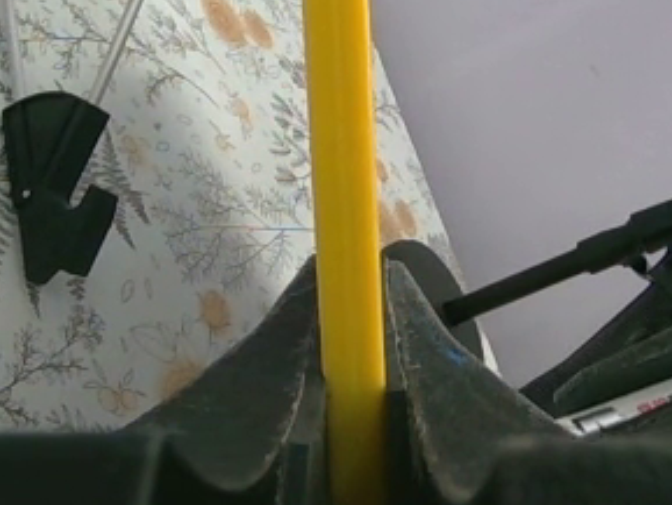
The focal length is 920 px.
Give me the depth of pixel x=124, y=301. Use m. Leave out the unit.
0.366
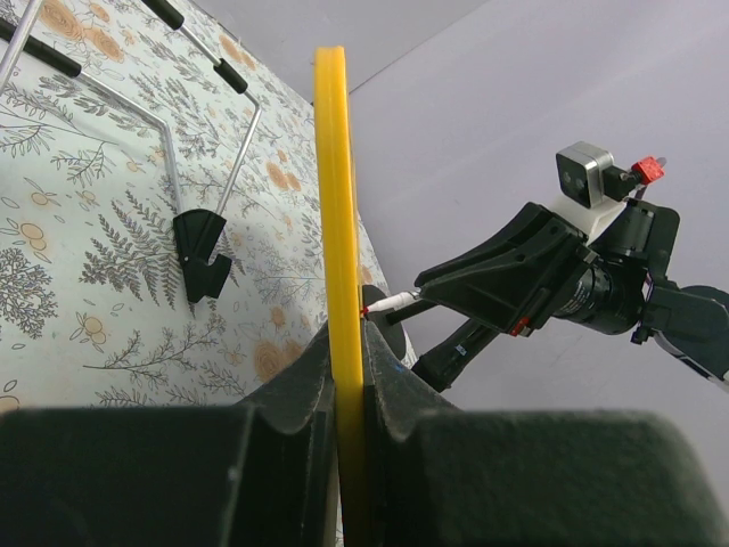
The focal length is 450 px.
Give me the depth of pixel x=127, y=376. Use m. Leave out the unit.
0.253
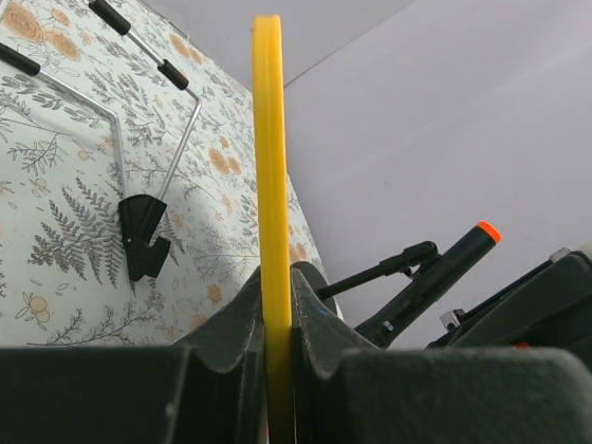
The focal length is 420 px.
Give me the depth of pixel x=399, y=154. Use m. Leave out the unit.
0.751
